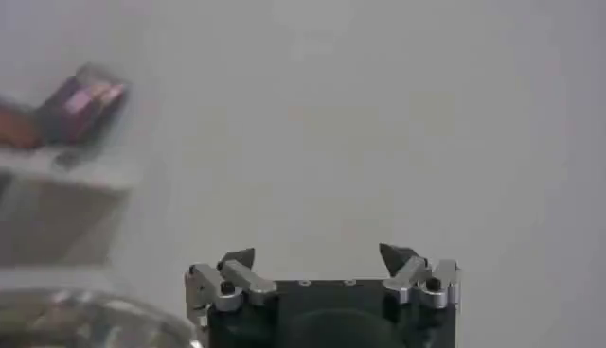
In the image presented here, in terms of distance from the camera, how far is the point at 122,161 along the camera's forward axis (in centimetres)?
85.4

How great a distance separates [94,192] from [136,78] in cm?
36.5

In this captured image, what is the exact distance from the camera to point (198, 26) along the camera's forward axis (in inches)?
31.93

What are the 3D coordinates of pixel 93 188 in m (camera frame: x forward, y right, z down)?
(0.770, -0.535, 0.025)

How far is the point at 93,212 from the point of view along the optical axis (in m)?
0.803

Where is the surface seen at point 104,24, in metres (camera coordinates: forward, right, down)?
(1.056, -0.696, -0.535)

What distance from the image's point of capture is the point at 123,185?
0.821 metres

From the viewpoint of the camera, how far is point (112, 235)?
80.0 cm

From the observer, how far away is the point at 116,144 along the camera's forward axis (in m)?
0.887

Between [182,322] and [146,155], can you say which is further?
[146,155]

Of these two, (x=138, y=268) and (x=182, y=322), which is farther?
(x=138, y=268)

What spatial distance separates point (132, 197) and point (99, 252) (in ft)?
0.538

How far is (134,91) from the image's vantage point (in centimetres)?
90.5

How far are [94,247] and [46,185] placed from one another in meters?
0.195

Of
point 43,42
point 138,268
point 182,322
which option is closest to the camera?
point 182,322

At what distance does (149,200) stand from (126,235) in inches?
4.51

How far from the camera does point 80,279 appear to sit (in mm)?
712

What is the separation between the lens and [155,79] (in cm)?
86.3

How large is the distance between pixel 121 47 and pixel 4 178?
56.4cm

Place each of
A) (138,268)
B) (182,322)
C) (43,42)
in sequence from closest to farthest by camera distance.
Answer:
1. (182,322)
2. (138,268)
3. (43,42)

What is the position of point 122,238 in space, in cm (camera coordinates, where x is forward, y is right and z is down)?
(77.9, -46.5, 15.3)

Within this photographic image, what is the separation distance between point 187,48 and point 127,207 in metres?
0.446

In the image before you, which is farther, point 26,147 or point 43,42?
point 43,42
